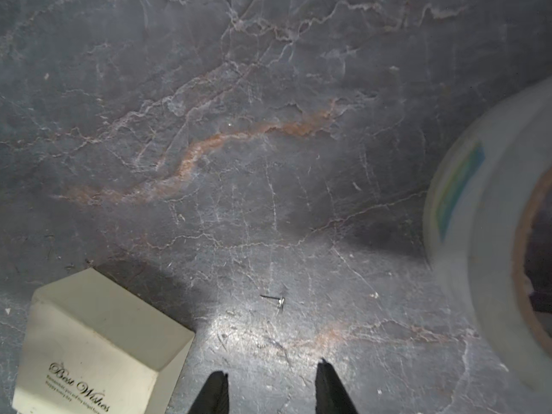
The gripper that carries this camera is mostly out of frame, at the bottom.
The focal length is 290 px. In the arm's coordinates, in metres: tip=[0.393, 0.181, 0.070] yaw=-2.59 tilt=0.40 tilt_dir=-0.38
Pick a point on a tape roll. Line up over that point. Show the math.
Tape roll: at (484, 249)
Spot straight below the gripper: (296, 317)
Offset right in the image ≈ 0.061 m
Offset up in the image ≈ 0.047 m
Image right, in the arm's axes = (cos(yaw), sin(yaw)) = (cos(-2.59), sin(-2.59)) = (-0.852, -0.524)
Image up, in the arm's axes = (-sin(yaw), cos(yaw)) = (0.524, -0.852)
Move = offset right × image right + offset up × image up = 0.061 × (-0.852, -0.524) + 0.047 × (0.524, -0.852) = (-0.027, -0.072) m
New position = tip + move = (0.393, 0.181) + (-0.027, -0.072) = (0.366, 0.109) m
Distance to move = √((-0.027)² + (-0.072)²) = 0.077 m
Lined up to begin with (within 0.02 m)? 0.077 ≥ 0.02, so no
